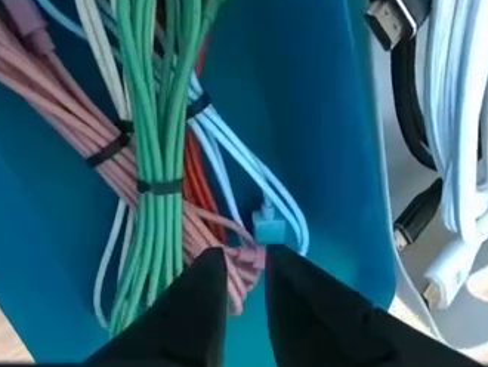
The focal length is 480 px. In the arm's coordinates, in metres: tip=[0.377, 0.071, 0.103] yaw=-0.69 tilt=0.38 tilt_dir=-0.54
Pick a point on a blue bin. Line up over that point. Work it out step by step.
Blue bin: pixel (21, 200)
Where the gripper would land: (166, 191)
Gap right in the picture ≈ -0.045 m
Gap up in the picture ≈ -0.008 m
Picture right, in the arm's axes = (cos(yaw), sin(yaw)) = (cos(-0.69), sin(-0.69)) = (0.771, -0.637)
Picture up, in the arm's axes = (-sin(yaw), cos(yaw)) = (0.637, 0.771)
Move = gap right × picture right + gap up × picture up = -0.045 × (0.771, -0.637) + (-0.008) × (0.637, 0.771) = (-0.040, 0.022) m
New position = tip + move = (0.377, 0.071) + (-0.040, 0.022) = (0.337, 0.093) m
Distance to move = √((-0.040)² + 0.022²) = 0.046 m
Lined up before the move (within 0.02 m)? 0.046 ≥ 0.02, so no
